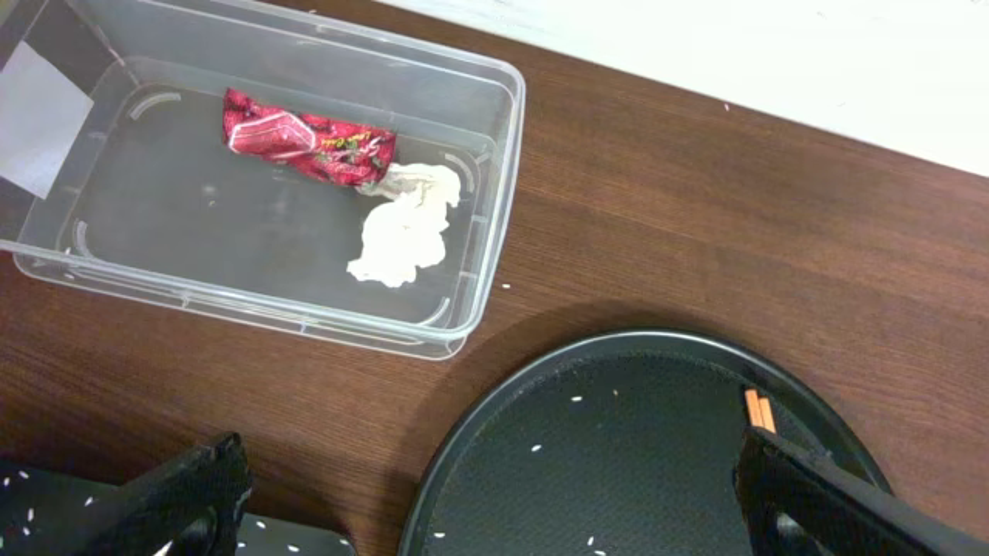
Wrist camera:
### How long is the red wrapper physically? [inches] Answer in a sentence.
The true length of the red wrapper, not its pixel size, is 5.3 in.

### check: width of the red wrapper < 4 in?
yep

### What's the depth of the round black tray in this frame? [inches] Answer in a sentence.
The round black tray has a depth from the camera of 14.1 in.

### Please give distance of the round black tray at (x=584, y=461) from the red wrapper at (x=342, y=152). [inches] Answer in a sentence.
The estimated distance from the red wrapper at (x=342, y=152) to the round black tray at (x=584, y=461) is 11.5 in.

